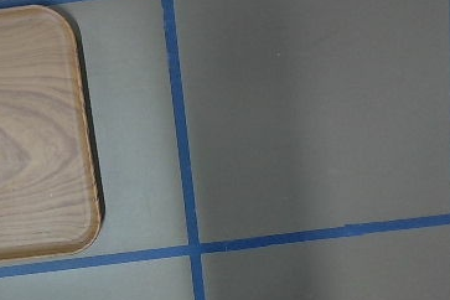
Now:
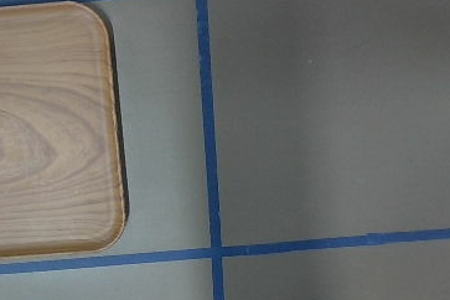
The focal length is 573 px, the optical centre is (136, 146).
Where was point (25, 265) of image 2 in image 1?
[4, 270]
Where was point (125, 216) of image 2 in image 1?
[101, 216]
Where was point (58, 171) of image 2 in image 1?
[33, 175]
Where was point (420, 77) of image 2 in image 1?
[390, 66]
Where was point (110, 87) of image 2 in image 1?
[80, 89]
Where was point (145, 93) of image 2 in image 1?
[116, 93]
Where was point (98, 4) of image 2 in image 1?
[64, 6]
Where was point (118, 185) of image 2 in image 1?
[92, 186]
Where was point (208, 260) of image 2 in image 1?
[187, 258]
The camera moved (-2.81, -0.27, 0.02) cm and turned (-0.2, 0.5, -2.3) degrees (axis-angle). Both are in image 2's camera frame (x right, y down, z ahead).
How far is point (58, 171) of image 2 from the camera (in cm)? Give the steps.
In image 1: (33, 175)
Lens distortion: small
Without the rotation = (33, 175) rotated by (0.2, -0.5, 2.3) degrees = (27, 169)
Shift in x = 27 - 58 = -31 px
Pixels from centre = 27 - 136 = -109 px
Depth = (focal length × move right - pixels from centre × move ahead) / shift = (573 × (-2.81) - (-109) × 0.02) / (-31) = (-1610.13 - (-2.18)) / (-31) = -1607.95 / (-31) = 51.9 cm
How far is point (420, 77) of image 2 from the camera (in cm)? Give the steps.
In image 1: (390, 66)
Lens distortion: small
Without the rotation = (390, 66) rotated by (0.2, -0.5, 2.3) degrees = (387, 74)
Shift in x = 387 - 420 = -33 px
Pixels from centre = 387 - 136 = 251 px
Depth = (focal length × move right - pixels from centre × move ahead) / shift = (573 × (-2.81) - 251 × 0.02) / (-33) = (-1610.13 - 5.02) / (-33) = -1615.15 / (-33) = 48.9 cm
